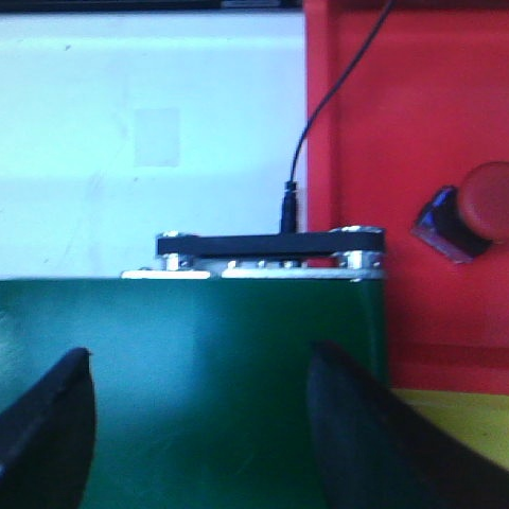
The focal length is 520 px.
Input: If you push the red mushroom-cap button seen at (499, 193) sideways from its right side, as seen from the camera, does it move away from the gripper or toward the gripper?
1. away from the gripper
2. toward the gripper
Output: 2
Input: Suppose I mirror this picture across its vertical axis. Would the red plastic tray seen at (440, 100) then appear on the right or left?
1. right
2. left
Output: 2
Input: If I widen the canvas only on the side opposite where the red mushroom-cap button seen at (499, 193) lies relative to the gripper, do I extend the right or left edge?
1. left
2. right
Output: 1
